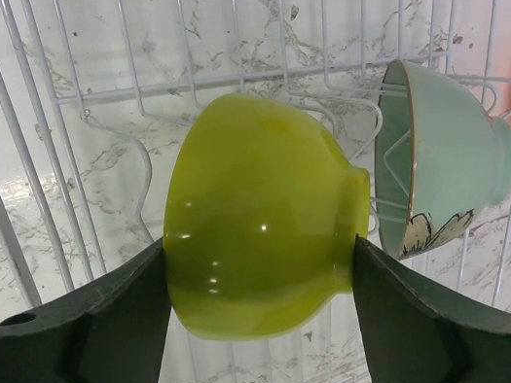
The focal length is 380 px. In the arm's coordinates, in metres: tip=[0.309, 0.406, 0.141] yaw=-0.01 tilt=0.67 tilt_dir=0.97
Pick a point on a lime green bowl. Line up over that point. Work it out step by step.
Lime green bowl: pixel (268, 201)
Where the gripper would land: (263, 246)
Gap right in the image ≈ -0.005 m
Gap up in the image ≈ 0.025 m
Image right, in the arm's axes = (cos(yaw), sin(yaw)) = (cos(-0.01), sin(-0.01)) = (1.000, -0.010)
Image up, in the arm's axes = (-sin(yaw), cos(yaw)) = (0.010, 1.000)
Move = gap right × image right + gap up × image up = -0.005 × (1.000, -0.010) + 0.025 × (0.010, 1.000) = (-0.005, 0.025) m
New position = tip + move = (0.309, 0.406) + (-0.005, 0.025) = (0.304, 0.431) m
Length of the move = √((-0.005)² + 0.025²) = 0.025 m
Lined up before the move (within 0.02 m)? 0.025 ≥ 0.02, so no
